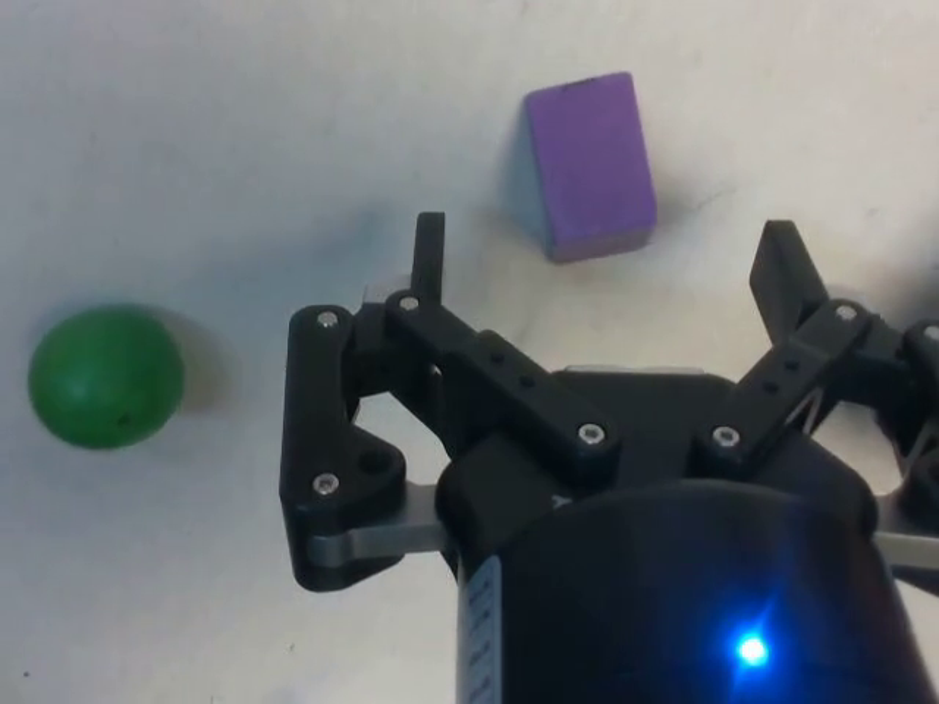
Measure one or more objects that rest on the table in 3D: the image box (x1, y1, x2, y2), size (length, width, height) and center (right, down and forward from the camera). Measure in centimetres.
- purple block: [525, 72, 657, 261]; [4.6, 2.8, 3.3]; [3.4, -4.8, 24.5] cm
- green ball: [28, 307, 185, 449]; [4.1, 2.7, 4.4]; [-10.9, 0.3, 27.6] cm

